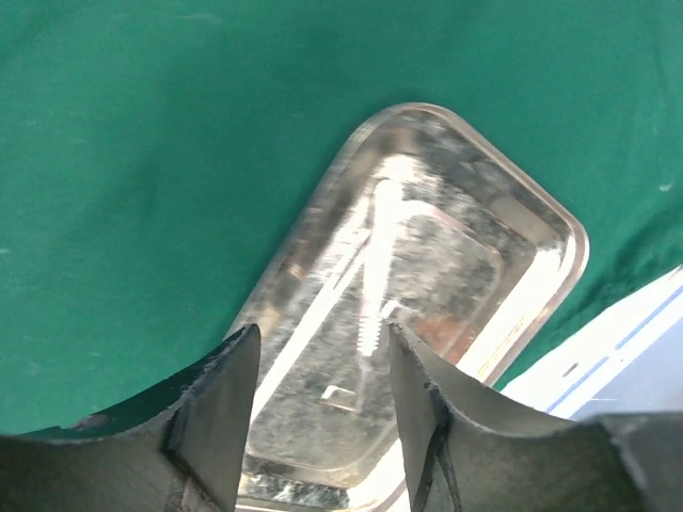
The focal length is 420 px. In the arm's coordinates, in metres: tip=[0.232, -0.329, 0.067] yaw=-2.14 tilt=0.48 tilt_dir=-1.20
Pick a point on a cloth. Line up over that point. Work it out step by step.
Cloth: pixel (172, 130)
Where the gripper would land: (298, 267)
Gap right in the image ≈ -0.043 m
Gap up in the image ≈ 0.062 m
Image right, in the arm's axes = (cos(yaw), sin(yaw)) = (cos(-2.14), sin(-2.14)) = (-0.539, -0.842)
Image up, in the arm's axes = (-sin(yaw), cos(yaw)) = (0.842, -0.539)
Move = gap right × image right + gap up × image up = -0.043 × (-0.539, -0.842) + 0.062 × (0.842, -0.539) = (0.075, 0.003) m
Goal = tip + move = (0.232, -0.329) + (0.075, 0.003) = (0.307, -0.326) m
Distance to move = √(0.075² + 0.003²) = 0.075 m
Lined up before the move (within 0.02 m)? 0.075 ≥ 0.02, so no
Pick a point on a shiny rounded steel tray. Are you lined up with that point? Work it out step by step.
Shiny rounded steel tray: pixel (423, 232)
Where the gripper would land: (298, 267)
Gap right in the image ≈ 0.063 m
Gap up in the image ≈ 0.009 m
Image right, in the arm's axes = (cos(yaw), sin(yaw)) = (cos(-2.14), sin(-2.14)) = (-0.539, -0.842)
Image up, in the arm's axes = (-sin(yaw), cos(yaw)) = (0.842, -0.539)
Move = gap right × image right + gap up × image up = 0.063 × (-0.539, -0.842) + 0.009 × (0.842, -0.539) = (-0.026, -0.058) m
Goal = tip + move = (0.232, -0.329) + (-0.026, -0.058) = (0.206, -0.387) m
Distance to move = √((-0.026)² + (-0.058)²) = 0.064 m
Lined up (within 0.02 m)? 0.064 ≥ 0.02, so no
